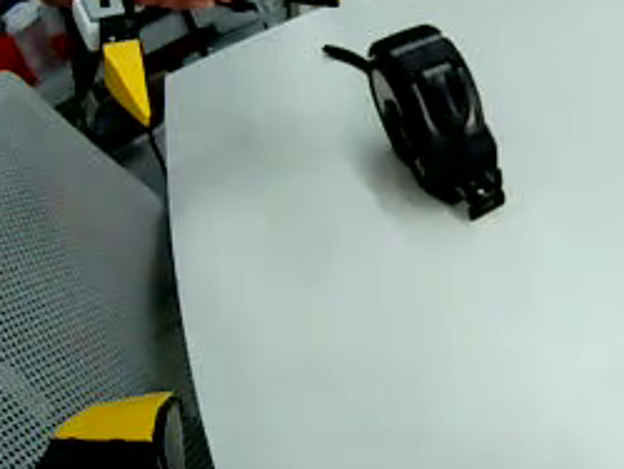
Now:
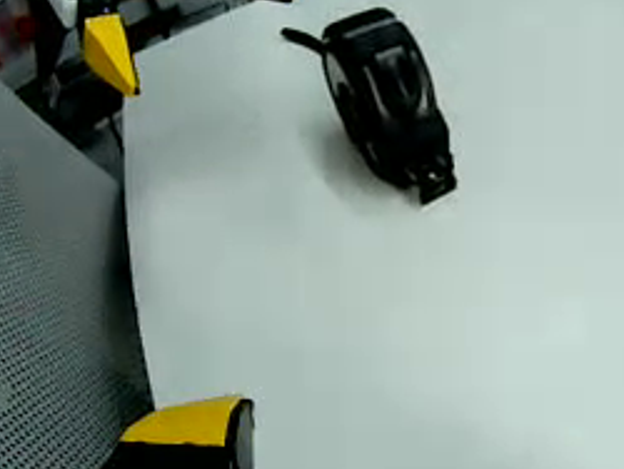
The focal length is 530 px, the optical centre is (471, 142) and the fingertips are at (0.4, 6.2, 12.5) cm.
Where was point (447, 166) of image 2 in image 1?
[495, 182]
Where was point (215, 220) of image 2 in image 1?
[262, 236]
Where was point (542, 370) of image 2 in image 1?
[594, 379]
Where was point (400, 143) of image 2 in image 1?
[449, 159]
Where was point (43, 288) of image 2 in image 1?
[87, 303]
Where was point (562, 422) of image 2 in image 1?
[613, 431]
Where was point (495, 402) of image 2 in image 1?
[546, 412]
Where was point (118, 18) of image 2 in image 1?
[137, 44]
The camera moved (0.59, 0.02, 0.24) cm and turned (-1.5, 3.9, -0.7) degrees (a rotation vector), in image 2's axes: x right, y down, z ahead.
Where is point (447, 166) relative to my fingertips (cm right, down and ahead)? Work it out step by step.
In image 1: (495, 182)
Lens distortion: small
Corrected for the turn = (495, 182) rotated by (1.5, -3.9, 0.7) degrees = (458, 168)
Disparity in x = 458 - 447 = 11 px
Pixels from centre = 458 - 471 = -13 px
Depth = (focal length × move right - pixels from centre × move ahead) / disparity = (530 × 0.59 - (-13) × 0.24) / 11 = (312.7 - (-3.12)) / 11 = 315.82 / 11 = 28.7 cm
Right of the camera = (x - centre x) × depth / focal length = (447 - 471) × 28.7 / 530 = -1.3 cm
Down from the camera = (y - centre y) × depth / focal length = (166 - 142) × 28.7 / 530 = 1.3 cm
Offset = (right, down, depth) - fingertips = (-1.3, 1.3, 28.7) - (0.4, 6.2, 12.5) = (-1.7, -4.9, 16.2) cm
Between the fingers? no
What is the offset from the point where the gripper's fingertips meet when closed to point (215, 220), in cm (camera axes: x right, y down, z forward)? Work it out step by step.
In image 1: (262, 236)
Lens distortion: too large to triangulate
Depth by eye ≈ 27.8 cm
Right of the camera ≈ -14.7 cm
Down from the camera ≈ 4.5 cm
Offset = (right, down, depth) - fingertips = (-14.7, 4.5, 27.8) - (0.4, 6.2, 12.5) = (-15.1, -1.7, 15.3) cm
Between the fingers? no
